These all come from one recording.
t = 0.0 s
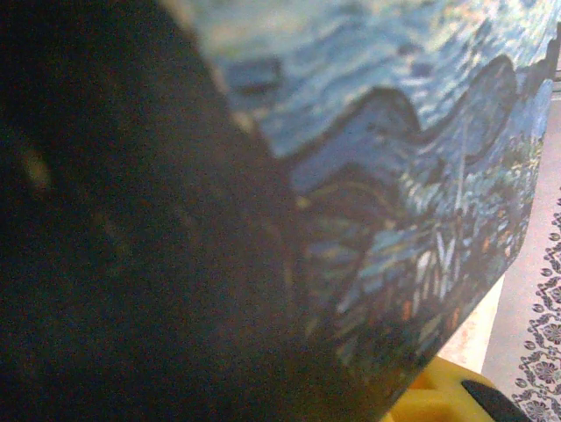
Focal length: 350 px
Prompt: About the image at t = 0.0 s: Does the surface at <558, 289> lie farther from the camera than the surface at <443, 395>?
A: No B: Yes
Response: B

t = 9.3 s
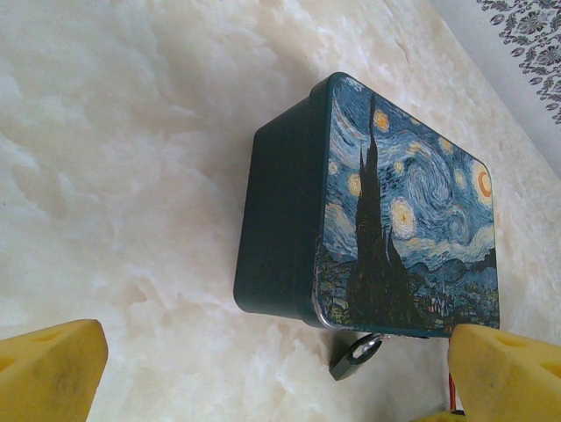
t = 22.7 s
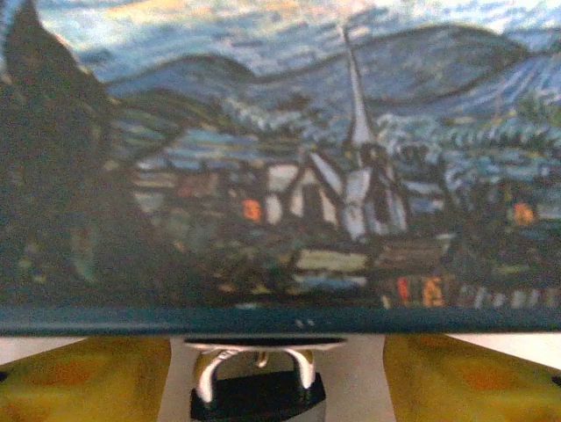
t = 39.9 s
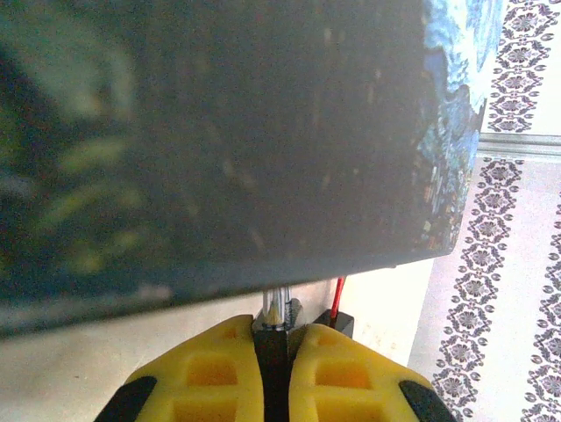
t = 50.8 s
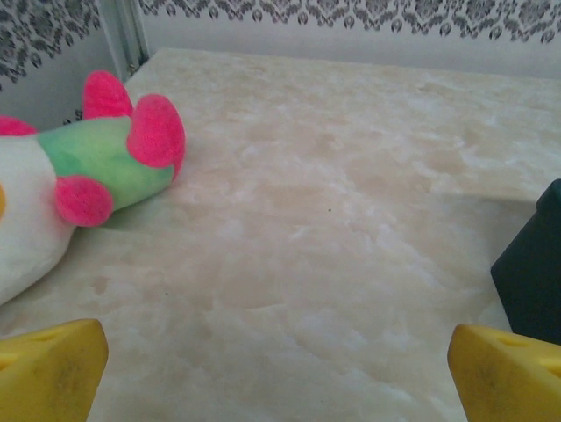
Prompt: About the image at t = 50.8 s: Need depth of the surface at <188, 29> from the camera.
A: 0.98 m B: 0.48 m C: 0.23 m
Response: B

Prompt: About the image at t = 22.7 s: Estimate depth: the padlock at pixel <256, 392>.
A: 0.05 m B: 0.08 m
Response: B

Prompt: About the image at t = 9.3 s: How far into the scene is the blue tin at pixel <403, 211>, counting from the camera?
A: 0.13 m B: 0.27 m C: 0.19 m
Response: C

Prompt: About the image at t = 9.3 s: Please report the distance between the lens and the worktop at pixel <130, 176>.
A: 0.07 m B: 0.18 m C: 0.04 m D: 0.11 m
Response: B

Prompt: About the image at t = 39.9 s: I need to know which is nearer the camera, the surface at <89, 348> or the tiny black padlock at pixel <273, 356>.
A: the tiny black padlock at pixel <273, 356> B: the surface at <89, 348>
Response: A

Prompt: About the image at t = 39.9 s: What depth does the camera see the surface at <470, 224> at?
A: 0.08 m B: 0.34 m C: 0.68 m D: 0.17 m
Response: C

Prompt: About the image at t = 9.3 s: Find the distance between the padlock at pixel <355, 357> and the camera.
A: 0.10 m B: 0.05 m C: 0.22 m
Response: C

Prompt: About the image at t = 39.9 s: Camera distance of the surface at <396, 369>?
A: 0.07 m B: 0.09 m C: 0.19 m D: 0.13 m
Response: A

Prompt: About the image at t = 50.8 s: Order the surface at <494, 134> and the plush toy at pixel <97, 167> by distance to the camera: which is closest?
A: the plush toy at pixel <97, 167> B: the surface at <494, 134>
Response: A

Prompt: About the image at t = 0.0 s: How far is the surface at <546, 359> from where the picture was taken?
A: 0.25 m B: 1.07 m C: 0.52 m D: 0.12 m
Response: C

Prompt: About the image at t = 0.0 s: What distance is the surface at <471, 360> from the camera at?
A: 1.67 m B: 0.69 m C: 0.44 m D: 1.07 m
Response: C

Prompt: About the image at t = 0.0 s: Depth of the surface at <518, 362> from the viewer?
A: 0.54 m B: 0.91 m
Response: A

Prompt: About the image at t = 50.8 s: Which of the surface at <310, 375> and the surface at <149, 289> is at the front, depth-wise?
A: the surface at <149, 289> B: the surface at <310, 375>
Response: B

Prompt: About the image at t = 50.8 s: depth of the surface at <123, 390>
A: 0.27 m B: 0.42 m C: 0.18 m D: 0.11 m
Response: C

